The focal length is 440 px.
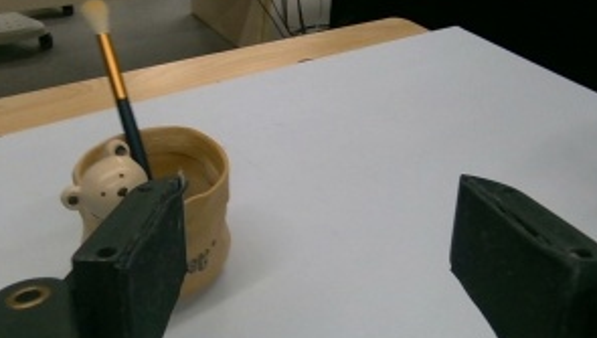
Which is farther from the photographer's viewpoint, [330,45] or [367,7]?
[367,7]

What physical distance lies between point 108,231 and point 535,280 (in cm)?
7.4

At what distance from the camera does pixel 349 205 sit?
330 mm

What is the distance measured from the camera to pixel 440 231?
0.321 meters

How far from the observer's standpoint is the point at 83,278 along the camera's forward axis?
0.066 metres

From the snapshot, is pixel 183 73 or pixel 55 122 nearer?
pixel 55 122

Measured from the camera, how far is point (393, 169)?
1.220 ft

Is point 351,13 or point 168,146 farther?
point 351,13

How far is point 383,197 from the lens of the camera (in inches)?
13.49

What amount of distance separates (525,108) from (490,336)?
1.027 ft

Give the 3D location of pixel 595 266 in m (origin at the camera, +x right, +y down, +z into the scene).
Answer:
(0.045, 0.015, 0.069)

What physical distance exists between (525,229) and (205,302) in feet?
0.668

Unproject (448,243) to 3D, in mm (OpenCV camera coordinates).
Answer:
(105, 53, 314)

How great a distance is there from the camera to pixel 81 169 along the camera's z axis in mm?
213

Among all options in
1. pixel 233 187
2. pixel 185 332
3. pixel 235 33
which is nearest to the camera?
pixel 185 332

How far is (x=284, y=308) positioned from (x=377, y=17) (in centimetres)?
147.9

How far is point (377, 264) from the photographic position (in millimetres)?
290

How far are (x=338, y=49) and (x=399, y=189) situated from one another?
0.295 metres

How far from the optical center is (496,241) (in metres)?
0.087

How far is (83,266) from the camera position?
66mm

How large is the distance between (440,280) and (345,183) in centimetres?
10.3

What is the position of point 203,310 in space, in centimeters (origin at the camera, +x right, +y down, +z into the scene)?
(-5.4, 8.0, 24.4)

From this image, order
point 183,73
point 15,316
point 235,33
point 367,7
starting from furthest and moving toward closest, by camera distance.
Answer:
point 235,33
point 367,7
point 183,73
point 15,316
